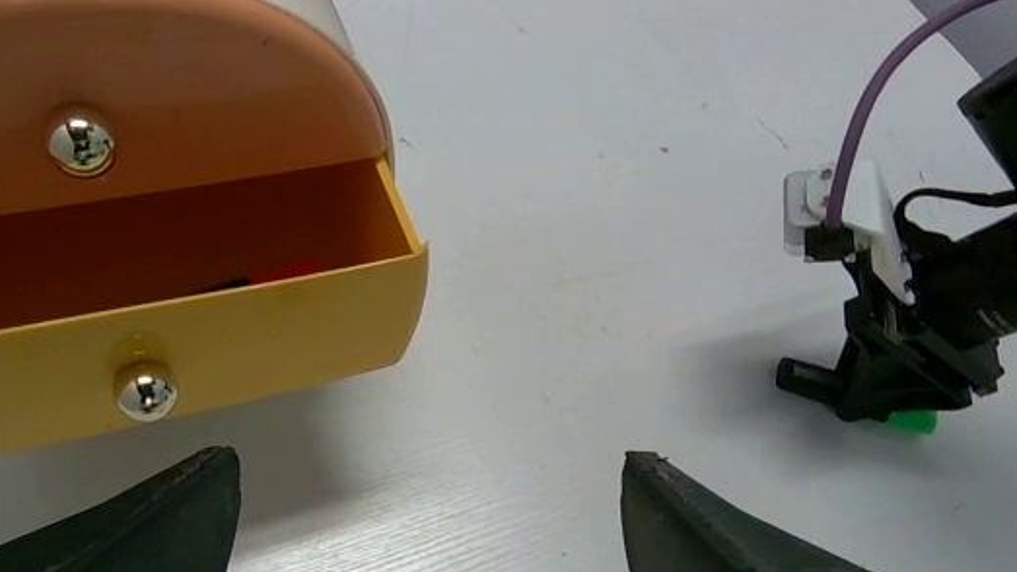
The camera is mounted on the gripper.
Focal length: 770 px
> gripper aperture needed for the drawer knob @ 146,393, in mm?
Just about 21 mm.
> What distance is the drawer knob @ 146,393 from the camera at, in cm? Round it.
Estimated at 27 cm.
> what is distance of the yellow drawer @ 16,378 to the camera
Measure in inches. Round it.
10 in, roughly.
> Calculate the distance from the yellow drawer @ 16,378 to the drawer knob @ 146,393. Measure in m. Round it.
I get 0.04 m.
